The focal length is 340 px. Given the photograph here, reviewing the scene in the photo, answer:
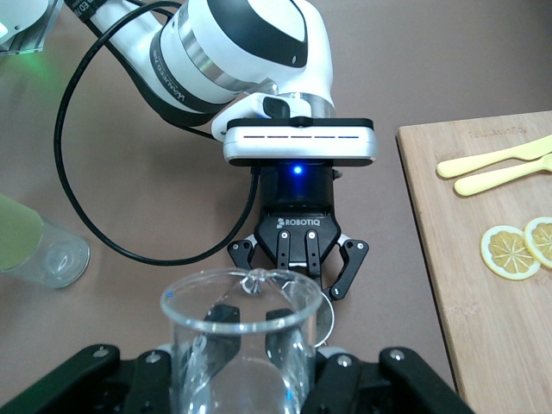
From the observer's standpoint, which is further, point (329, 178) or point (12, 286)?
point (12, 286)

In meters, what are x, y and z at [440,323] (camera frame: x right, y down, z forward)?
(0.171, 0.121, 0.350)

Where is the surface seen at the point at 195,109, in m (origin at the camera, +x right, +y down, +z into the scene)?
(-0.085, -0.102, 0.343)

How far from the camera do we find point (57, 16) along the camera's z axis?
0.674m

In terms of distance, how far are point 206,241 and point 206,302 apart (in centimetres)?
24.3

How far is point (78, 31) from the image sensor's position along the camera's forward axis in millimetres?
645

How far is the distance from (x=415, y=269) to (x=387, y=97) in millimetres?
255

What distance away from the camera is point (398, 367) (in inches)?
3.90

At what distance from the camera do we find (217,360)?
10.5 centimetres

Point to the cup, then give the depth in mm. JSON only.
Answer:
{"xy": [240, 341], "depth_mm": 105}

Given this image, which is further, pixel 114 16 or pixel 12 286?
pixel 12 286

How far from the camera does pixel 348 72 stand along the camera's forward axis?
51.6cm

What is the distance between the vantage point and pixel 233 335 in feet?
0.342

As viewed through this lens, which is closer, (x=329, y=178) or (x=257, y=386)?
(x=257, y=386)

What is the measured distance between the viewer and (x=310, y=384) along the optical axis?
0.325 ft

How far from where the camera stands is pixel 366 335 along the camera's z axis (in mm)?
352

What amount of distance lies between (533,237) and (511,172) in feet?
0.263

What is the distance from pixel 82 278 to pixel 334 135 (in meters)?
0.364
